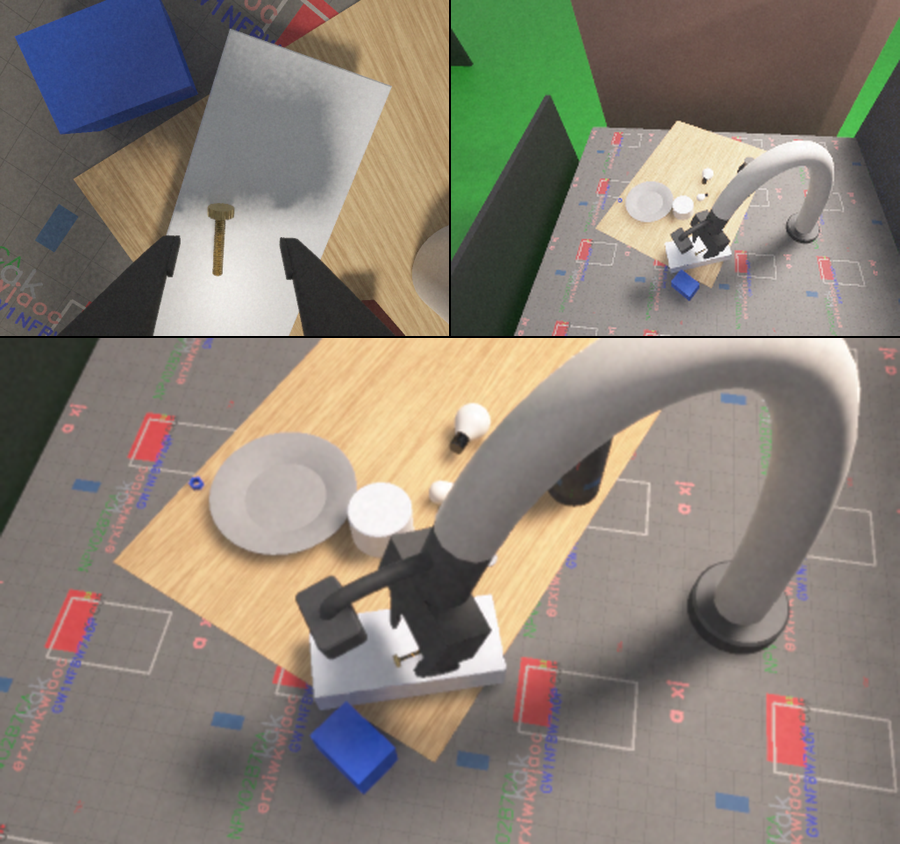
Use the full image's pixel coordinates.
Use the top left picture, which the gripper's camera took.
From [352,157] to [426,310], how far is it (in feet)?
0.433

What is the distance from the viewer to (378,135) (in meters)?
0.156

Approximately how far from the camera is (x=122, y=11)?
0.355 ft

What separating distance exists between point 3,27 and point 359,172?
0.694 ft

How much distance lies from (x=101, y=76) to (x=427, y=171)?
18.1cm

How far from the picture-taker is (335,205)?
127 millimetres

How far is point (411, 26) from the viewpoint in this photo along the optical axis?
14.6cm

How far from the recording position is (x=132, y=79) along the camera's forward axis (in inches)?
4.43

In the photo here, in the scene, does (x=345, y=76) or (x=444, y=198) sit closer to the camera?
(x=345, y=76)

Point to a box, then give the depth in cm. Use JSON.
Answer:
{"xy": [275, 180], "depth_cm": 12.4}

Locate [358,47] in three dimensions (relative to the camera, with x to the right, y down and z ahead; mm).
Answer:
(73, -65, 147)

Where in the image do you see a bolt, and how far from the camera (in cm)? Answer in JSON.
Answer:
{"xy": [219, 215], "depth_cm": 11.4}

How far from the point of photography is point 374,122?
120 millimetres

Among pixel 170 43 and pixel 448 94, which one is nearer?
pixel 170 43

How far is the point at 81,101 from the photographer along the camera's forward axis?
0.114 meters

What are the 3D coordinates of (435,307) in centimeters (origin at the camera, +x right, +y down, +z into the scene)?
(12.1, 8.0, 15.5)

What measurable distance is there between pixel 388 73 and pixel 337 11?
0.142 ft

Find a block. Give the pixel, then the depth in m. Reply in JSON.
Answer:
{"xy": [107, 64], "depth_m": 0.111}

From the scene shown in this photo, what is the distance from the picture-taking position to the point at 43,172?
0.516 ft

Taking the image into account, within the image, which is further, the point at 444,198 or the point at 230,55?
the point at 444,198
